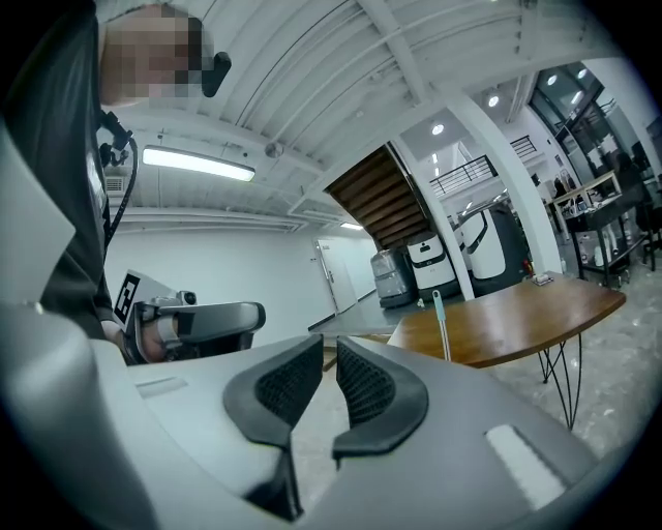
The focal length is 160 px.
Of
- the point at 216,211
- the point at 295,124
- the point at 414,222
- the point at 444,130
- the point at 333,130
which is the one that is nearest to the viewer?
the point at 295,124

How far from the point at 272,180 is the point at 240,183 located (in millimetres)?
484

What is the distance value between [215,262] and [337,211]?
9.191 ft

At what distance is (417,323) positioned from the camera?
2.554 feet

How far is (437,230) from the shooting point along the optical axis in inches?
113.69

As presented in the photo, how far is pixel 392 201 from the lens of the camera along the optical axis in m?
2.830

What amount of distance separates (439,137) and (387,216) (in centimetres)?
477.0

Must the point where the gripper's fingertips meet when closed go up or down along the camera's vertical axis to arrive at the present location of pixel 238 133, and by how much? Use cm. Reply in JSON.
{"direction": "up", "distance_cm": 125.9}

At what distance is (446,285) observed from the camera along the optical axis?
2.000 meters

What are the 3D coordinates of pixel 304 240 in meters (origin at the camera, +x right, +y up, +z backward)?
(-0.648, 0.399, -3.749)

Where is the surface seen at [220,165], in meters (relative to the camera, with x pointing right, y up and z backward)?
(-1.081, 0.900, -1.206)

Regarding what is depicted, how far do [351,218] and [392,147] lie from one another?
2.238 meters

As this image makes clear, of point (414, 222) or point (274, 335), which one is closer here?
point (274, 335)

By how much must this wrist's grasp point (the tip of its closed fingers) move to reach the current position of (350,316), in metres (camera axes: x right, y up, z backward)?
(0.416, -1.228, -3.121)

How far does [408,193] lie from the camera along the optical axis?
2.611 meters

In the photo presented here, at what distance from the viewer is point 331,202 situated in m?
2.983

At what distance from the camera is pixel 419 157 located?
17.601 ft

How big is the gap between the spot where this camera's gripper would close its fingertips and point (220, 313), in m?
0.095

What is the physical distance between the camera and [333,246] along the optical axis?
14.598 feet

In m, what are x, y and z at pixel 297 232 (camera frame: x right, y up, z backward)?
(-0.807, 0.588, -3.642)

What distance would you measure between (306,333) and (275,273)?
1322 millimetres

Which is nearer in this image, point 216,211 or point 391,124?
point 391,124

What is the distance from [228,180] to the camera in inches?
71.46

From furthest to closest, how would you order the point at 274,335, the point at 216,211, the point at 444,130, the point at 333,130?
the point at 444,130 → the point at 274,335 → the point at 216,211 → the point at 333,130

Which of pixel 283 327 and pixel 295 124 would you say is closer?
pixel 295 124

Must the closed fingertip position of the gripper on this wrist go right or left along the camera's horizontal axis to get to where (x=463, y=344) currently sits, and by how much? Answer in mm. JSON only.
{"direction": "right", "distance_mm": 495}

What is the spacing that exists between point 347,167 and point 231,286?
2.514 m
